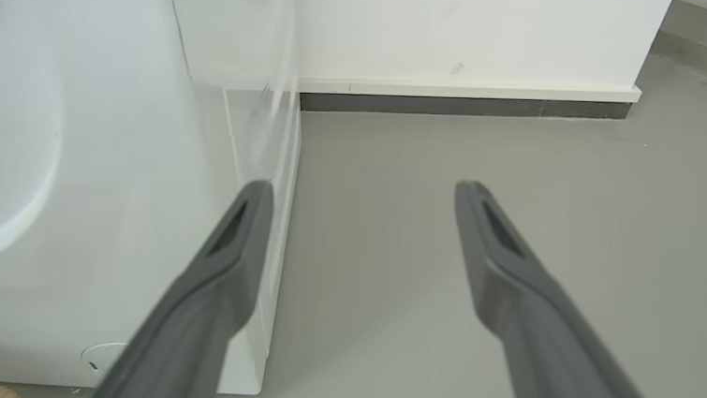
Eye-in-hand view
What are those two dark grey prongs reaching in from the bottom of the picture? They are the fingers of the gripper that the camera is mounted on.
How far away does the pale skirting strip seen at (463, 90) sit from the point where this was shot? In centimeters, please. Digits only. 91.6
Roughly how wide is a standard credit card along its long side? A standard credit card is about 8.6 centimetres along its long side.
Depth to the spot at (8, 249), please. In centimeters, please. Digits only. 34.3
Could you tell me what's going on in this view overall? The view looks down on a plain grey floor, with a glossy white, appliance-like object on the left and a white wall or panel at the back. A pale strip with a darker band beneath it runs along the bottom of that wall. Two gripper fingers reach in from the bottom, with nothing held between them.
